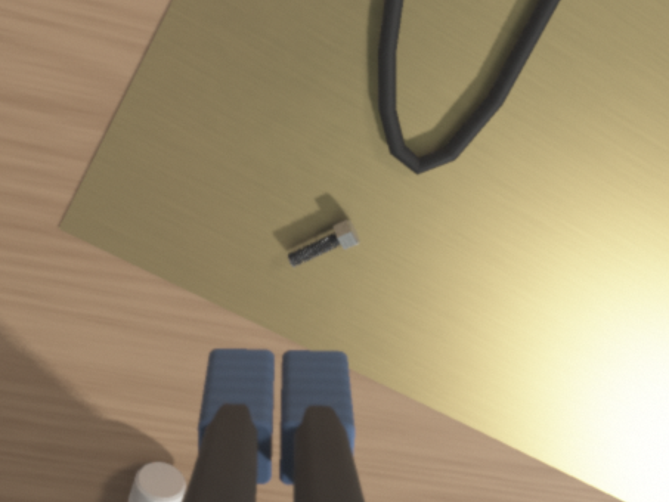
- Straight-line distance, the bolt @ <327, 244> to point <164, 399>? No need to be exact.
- 8 centimetres
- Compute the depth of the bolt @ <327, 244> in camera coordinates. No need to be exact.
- 24 centimetres
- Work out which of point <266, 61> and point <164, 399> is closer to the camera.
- Point <266, 61>
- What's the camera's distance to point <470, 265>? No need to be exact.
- 25 centimetres
